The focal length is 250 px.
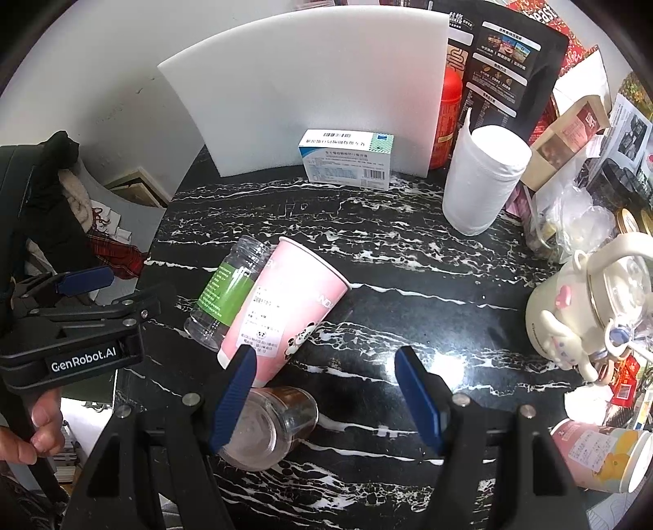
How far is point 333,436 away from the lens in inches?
9.27

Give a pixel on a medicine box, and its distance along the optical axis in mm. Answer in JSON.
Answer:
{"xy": [349, 159], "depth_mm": 302}

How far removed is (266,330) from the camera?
21.9 cm

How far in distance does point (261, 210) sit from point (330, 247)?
5.07 inches

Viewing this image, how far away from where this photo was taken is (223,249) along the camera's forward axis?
13.74 inches

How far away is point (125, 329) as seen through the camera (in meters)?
0.09

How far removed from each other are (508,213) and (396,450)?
0.36 meters

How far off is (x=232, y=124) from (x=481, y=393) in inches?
19.41

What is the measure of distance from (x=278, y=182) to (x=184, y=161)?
549mm

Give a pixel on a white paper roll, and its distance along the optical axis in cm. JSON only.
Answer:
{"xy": [482, 179], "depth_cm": 20.8}

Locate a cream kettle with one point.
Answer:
(588, 302)

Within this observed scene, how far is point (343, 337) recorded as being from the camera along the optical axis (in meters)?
0.28

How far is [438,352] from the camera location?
251 millimetres

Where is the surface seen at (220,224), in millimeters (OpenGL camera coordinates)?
(-167, 90, -369)

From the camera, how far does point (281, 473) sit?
0.23 meters

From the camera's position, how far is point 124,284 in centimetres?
70.8

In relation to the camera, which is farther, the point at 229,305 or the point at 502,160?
the point at 229,305

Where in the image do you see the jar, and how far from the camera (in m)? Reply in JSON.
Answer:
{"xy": [222, 290], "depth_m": 0.258}

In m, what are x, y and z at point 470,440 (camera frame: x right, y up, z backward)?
(0.045, -0.049, -0.056)

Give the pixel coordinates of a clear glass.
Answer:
(271, 426)

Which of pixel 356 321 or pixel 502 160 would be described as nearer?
pixel 502 160

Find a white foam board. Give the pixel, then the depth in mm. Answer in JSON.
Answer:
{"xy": [309, 90], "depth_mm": 245}
